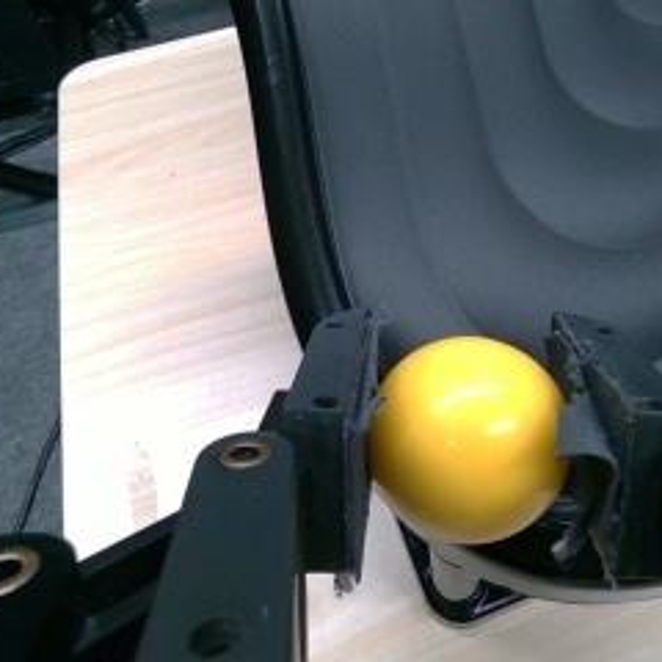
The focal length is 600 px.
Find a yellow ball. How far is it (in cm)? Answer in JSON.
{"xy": [470, 473], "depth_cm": 8.4}
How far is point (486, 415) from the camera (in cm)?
8.6
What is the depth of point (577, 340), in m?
0.097
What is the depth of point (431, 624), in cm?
20.1
